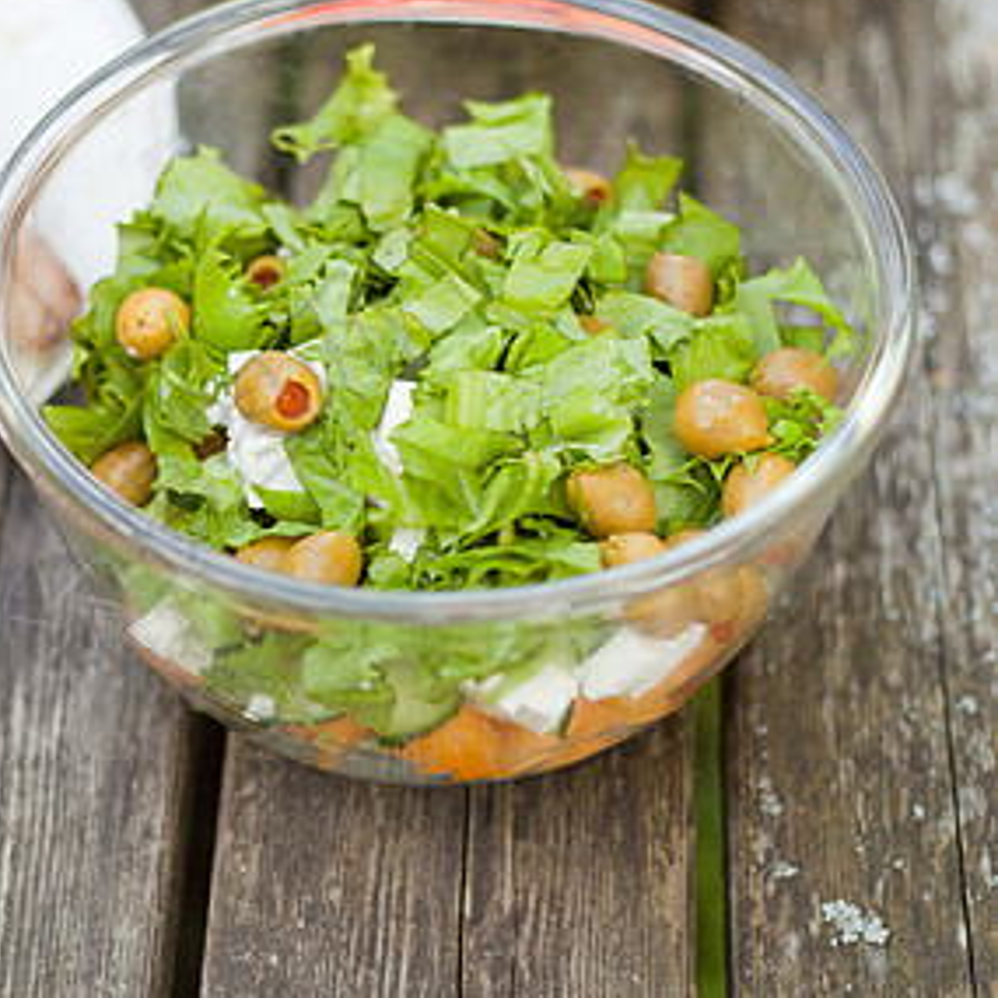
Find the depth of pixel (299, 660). 594 mm
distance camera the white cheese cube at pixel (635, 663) 598 mm
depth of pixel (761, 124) 683 mm
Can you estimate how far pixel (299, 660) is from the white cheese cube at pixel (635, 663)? 74 mm
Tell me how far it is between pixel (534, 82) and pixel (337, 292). 119 mm
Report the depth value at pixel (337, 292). 650 mm
